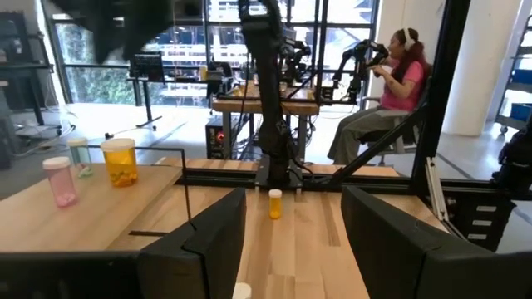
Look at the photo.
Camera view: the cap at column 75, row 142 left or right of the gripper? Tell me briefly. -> Should be left.
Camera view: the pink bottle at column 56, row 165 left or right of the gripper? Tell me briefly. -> Should be left.
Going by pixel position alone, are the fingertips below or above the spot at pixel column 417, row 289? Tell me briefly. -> In the image, the fingertips are above the spot at pixel column 417, row 289.
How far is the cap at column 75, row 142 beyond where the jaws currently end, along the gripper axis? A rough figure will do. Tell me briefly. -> Still 291 mm.
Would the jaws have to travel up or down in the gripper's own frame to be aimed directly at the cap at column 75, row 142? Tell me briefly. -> Go down.
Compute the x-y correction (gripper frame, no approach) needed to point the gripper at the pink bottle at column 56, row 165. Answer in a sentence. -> It's 272 mm left and 72 mm down in the gripper's frame.
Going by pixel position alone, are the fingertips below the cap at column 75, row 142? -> Yes.
